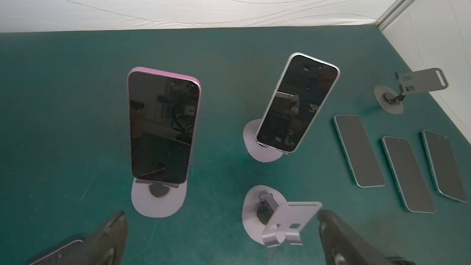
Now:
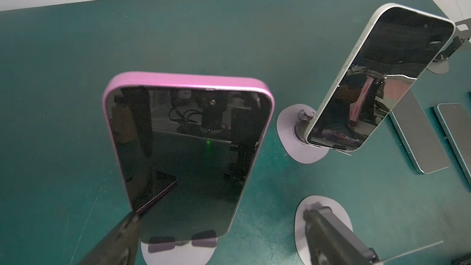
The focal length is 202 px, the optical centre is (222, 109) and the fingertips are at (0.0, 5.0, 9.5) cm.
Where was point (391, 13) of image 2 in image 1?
[298, 58]
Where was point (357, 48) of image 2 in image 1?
[281, 77]
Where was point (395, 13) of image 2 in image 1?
[300, 58]
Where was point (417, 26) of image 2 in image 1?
[314, 67]
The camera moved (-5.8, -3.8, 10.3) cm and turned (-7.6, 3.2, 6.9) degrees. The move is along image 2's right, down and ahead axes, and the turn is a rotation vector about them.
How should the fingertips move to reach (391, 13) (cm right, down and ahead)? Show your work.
Match in image 1: (298, 58)
Lens distortion: small
Corrected for the turn = (298, 58) rotated by (7.6, -3.2, -6.9) degrees = (280, 21)
Shift in x = 280 - 391 = -111 px
Pixels from centre = 280 - 222 = 58 px
Depth = (focal length * move right - pixels from centre * move ahead) / shift = (202 * (-5.8) - 58 * 10.3) / (-111) = (-1171.6 - 597.4) / (-111) = -1769 / (-111) = 15.9 cm
Right of the camera ≈ 13.3 cm
Down from the camera ≈ -7.0 cm
From the fingertips = (right, down, depth) - fingertips = (13.3, -7.0, 15.9) - (0.0, 5.0, 9.5) = (13.3, -12.0, 6.4) cm
Would closing now pinch that exact spot? no
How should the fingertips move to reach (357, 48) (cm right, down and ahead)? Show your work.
Match in image 1: (281, 77)
Lens distortion: small
Corrected for the turn = (281, 77) rotated by (7.6, -3.2, -6.9) degrees = (265, 43)
Shift in x = 265 - 357 = -92 px
Pixels from centre = 265 - 222 = 43 px
Depth = (focal length * move right - pixels from centre * move ahead) / shift = (202 * (-5.8) - 43 * 10.3) / (-92) = (-1171.6 - 442.9) / (-92) = -1614.5 / (-92) = 17.5 cm
Right of the camera ≈ 11.7 cm
Down from the camera ≈ -5.0 cm
From the fingertips = (right, down, depth) - fingertips = (11.7, -5.0, 17.5) - (0.0, 5.0, 9.5) = (11.7, -10.0, 8.0) cm
Would closing now pinch that exact spot? no
